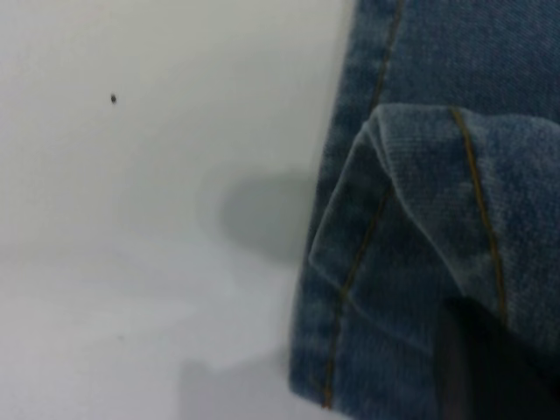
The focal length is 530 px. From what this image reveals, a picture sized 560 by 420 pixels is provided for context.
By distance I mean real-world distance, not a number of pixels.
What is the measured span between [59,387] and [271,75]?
0.419 feet

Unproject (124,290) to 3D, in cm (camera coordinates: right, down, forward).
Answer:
(-5.5, 2.6, 18.3)

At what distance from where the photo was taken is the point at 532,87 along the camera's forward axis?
171mm

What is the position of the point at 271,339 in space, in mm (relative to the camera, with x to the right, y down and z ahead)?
(-5, 40, 171)

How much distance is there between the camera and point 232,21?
0.633 feet

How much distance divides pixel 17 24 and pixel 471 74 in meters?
0.169

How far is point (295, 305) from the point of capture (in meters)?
0.171

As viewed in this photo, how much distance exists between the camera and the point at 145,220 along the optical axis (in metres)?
0.186

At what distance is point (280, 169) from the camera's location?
0.181 m

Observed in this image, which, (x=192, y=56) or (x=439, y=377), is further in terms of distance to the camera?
(x=192, y=56)

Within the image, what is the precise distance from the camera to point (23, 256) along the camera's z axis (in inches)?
7.53

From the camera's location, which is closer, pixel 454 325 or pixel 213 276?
pixel 454 325

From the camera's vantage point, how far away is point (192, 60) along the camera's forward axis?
0.633 ft

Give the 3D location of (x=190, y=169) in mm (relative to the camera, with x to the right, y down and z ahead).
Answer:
(-33, -16, 186)

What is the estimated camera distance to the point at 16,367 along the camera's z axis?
0.184 metres

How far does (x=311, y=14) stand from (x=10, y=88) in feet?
0.379

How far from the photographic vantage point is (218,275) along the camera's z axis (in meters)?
0.178

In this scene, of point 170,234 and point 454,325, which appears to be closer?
point 454,325

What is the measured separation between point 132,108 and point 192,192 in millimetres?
40

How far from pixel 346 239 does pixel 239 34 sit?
8.3 cm

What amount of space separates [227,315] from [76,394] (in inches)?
2.25
